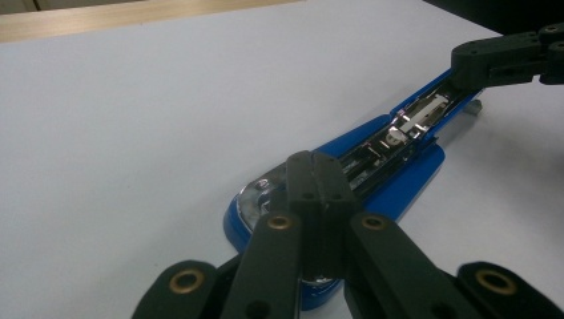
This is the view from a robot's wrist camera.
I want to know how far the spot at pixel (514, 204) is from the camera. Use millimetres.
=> 170 millimeters
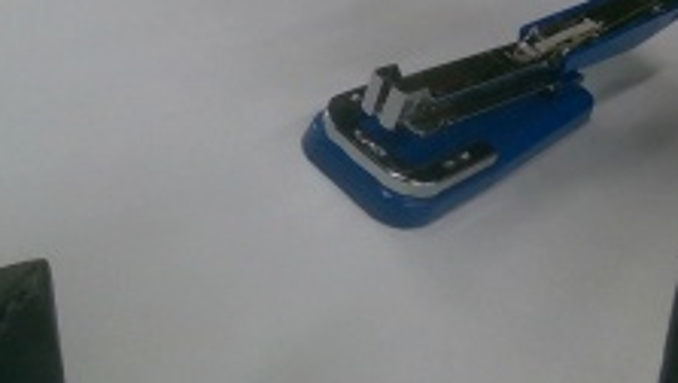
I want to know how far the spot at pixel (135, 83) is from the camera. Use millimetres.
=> 250 millimeters
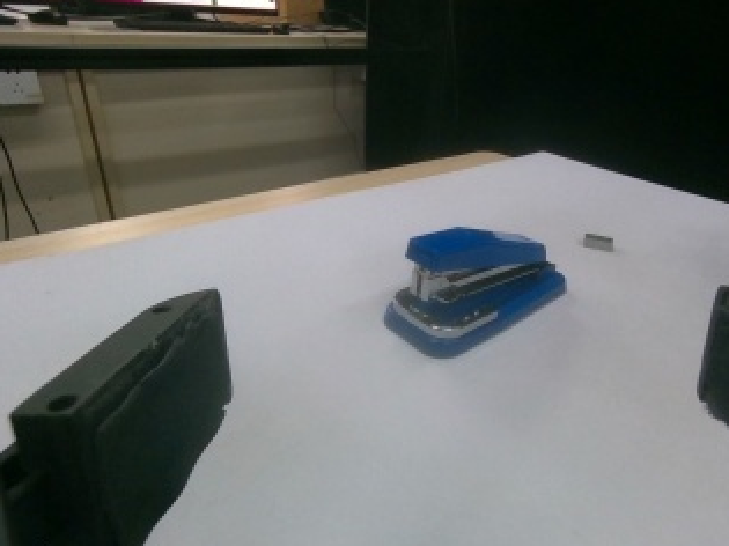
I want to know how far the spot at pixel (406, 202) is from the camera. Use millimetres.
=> 507 millimeters
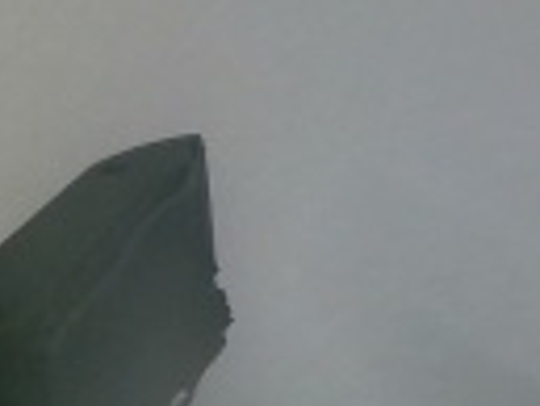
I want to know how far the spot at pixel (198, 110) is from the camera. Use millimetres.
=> 192 millimeters
